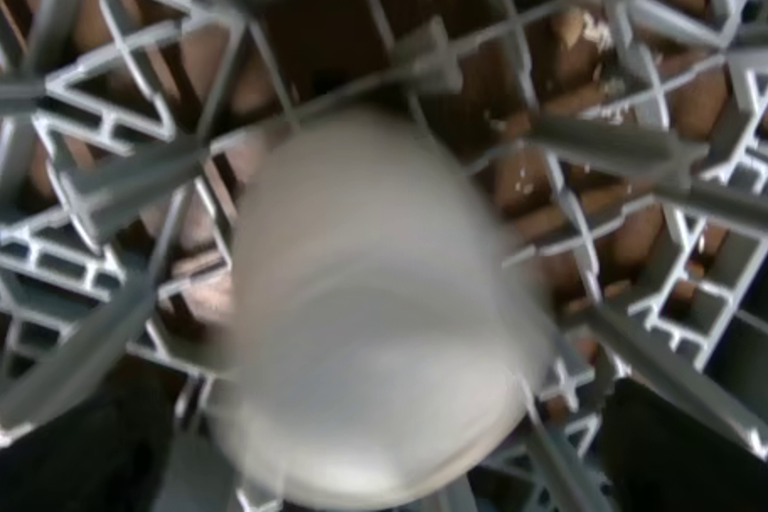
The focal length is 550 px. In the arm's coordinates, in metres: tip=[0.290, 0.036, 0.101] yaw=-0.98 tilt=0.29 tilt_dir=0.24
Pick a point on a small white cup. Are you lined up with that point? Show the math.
Small white cup: pixel (374, 310)
Spot straight below the gripper: (375, 380)
Offset right in the picture ≈ 0.000 m
Offset up in the picture ≈ 0.012 m
Picture right, in the arm's axes = (cos(yaw), sin(yaw)) = (cos(-0.98), sin(-0.98)) = (0.557, -0.830)
Picture up, in the arm's axes = (-sin(yaw), cos(yaw)) = (0.830, 0.557)
Move = offset right * picture right + offset up * picture up = 0.000 * (0.557, -0.830) + 0.012 * (0.830, 0.557) = (0.010, 0.007) m
New position = tip + move = (0.290, 0.036) + (0.010, 0.007) = (0.300, 0.043) m
Distance to move = sqrt(0.010^2 + 0.007^2) = 0.012 m
Lined up (within 0.02 m)? 0.012 < 0.02, so yes
